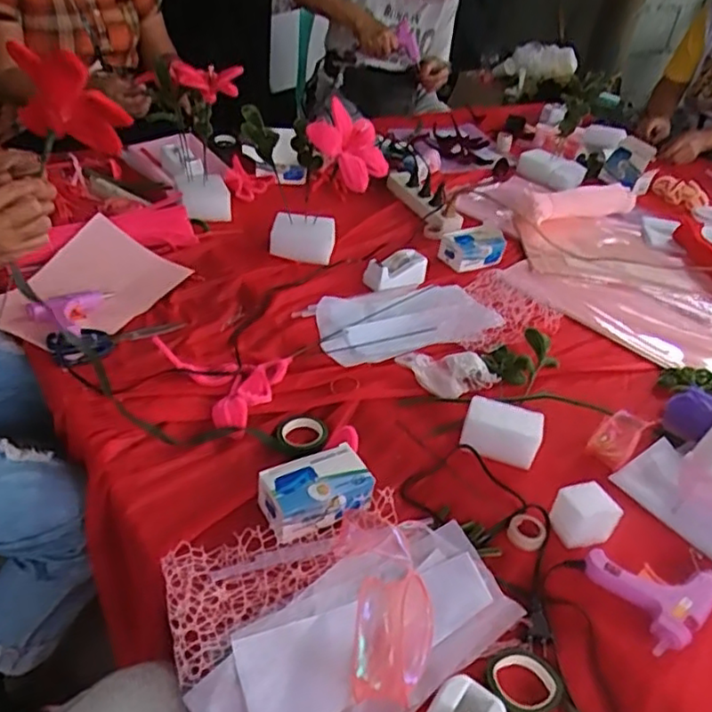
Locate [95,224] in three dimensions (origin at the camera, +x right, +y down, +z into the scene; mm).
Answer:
(-412, -208, 1019)

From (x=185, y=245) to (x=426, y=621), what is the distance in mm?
770

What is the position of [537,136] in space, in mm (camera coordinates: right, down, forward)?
(489, -592, 1735)

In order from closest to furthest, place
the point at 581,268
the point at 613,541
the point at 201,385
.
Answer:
the point at 613,541 < the point at 201,385 < the point at 581,268

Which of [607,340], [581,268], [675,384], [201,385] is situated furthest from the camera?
[581,268]

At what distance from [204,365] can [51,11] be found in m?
0.99

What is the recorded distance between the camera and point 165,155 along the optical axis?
1302mm

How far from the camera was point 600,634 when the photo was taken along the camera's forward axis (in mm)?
591

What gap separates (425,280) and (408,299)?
81 millimetres

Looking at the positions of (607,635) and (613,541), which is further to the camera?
(613,541)

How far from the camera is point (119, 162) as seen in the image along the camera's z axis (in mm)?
1314

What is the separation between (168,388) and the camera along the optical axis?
0.80 metres

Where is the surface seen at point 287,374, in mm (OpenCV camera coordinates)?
(-90, 24, 846)

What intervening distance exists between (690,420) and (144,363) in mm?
700

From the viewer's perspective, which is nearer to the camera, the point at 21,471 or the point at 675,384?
the point at 21,471

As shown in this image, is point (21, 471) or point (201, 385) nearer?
point (21, 471)

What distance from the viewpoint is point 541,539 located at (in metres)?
0.66

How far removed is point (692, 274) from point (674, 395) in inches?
17.66

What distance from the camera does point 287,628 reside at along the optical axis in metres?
0.56

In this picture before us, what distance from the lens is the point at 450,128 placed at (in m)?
1.71

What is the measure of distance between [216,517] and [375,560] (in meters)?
0.17

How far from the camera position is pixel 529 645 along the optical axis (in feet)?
1.90

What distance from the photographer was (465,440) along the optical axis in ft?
2.48
